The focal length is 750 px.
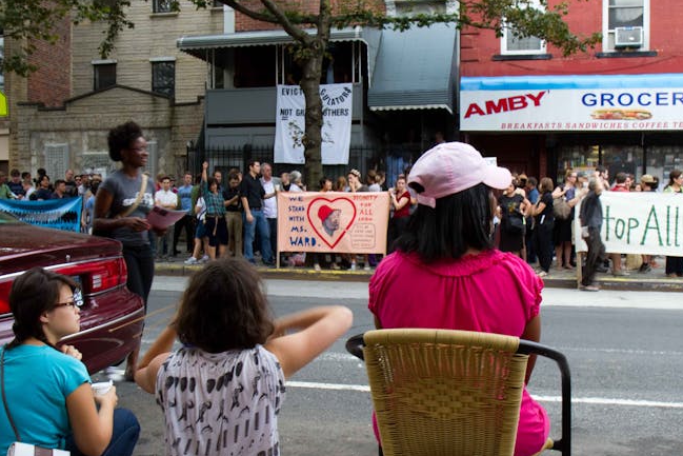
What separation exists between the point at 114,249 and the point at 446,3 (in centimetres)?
1639

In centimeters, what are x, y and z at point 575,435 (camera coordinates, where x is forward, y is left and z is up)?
(463, -145, -129)

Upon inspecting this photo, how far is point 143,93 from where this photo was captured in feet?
73.1

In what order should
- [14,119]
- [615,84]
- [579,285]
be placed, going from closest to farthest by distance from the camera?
1. [579,285]
2. [615,84]
3. [14,119]

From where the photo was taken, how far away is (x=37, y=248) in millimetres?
4267

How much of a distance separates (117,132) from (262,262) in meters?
9.20

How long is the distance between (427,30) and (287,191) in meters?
7.81

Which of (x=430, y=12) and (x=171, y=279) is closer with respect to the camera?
(x=171, y=279)

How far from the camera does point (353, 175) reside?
13.8 m

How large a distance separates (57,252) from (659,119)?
16082mm

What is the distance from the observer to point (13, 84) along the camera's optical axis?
78.0ft

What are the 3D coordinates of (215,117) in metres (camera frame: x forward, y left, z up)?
(19.94, 3.35, 2.93)

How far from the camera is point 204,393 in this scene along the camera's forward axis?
7.17 ft

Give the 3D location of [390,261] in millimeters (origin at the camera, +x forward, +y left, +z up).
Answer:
(2541, -168, -114)

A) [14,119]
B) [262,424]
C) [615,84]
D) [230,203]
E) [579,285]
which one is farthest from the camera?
[14,119]

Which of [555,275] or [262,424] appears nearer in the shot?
[262,424]

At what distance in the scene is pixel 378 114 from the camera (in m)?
19.7

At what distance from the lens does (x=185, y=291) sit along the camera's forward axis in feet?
7.43

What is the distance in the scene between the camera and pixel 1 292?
3932 mm

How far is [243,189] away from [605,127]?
890 cm

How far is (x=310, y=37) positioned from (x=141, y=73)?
11.2 m

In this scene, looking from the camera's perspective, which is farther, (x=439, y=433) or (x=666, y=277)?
(x=666, y=277)

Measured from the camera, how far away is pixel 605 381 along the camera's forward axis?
5909 millimetres
